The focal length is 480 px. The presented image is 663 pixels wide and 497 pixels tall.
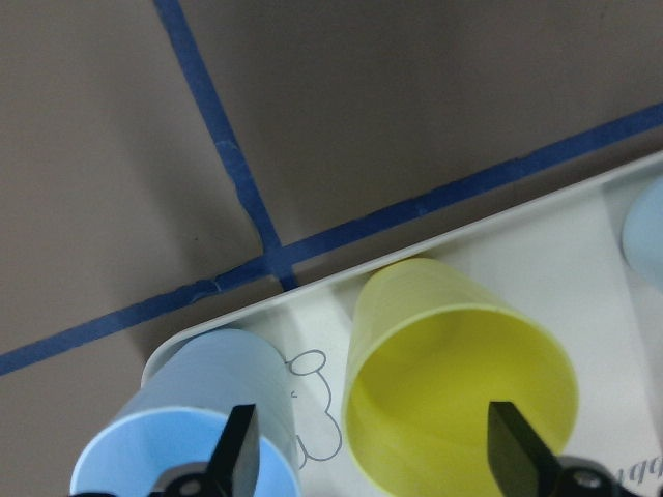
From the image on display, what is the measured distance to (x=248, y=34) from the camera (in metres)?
0.204

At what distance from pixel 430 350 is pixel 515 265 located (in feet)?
0.190

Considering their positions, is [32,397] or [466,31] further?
[32,397]

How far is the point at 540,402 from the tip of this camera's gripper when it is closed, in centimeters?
6.4

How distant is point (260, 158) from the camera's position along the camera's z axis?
0.715 ft

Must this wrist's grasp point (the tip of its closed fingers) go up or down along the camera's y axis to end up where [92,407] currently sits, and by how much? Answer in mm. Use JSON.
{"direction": "down", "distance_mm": 24}

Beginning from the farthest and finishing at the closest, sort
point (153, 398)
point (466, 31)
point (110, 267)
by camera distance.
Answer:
1. point (110, 267)
2. point (466, 31)
3. point (153, 398)

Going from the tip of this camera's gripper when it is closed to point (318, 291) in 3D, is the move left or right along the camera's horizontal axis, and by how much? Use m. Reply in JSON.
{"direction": "left", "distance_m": 0.020}

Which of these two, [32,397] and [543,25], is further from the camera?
[32,397]

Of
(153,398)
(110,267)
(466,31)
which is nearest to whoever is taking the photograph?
(153,398)

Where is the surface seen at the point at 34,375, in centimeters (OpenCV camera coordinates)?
(-15.2, 6.4, 24.1)

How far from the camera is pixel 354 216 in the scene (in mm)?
226

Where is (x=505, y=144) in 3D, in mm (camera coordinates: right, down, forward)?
(77, -47, 219)

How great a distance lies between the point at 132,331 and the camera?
0.777 feet

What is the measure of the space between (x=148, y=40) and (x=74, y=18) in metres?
0.031

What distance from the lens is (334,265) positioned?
0.232 meters

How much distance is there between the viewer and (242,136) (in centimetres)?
21.5

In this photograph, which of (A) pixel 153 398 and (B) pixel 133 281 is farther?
(B) pixel 133 281

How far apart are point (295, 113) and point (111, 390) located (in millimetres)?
167

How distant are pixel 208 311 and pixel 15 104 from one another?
0.125 meters

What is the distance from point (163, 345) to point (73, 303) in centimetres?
5.0

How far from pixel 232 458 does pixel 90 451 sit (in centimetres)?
6.9

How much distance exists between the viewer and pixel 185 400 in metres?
0.161

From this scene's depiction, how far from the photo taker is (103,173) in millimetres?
217

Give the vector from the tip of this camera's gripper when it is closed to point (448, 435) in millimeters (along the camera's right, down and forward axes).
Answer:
(33, 16, 30)

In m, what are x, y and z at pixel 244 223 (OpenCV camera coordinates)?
(-0.043, -0.012, 0.225)

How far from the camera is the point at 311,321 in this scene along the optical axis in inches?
9.29
